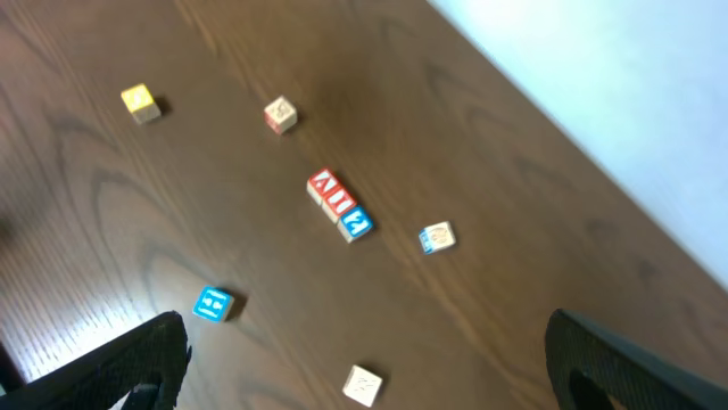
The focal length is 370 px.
the point at (258, 237) depth estimate: 45.5 centimeters
distance camera to the point at (182, 130): 48.3 centimeters
the point at (54, 365) z-depth: 38.2 centimeters
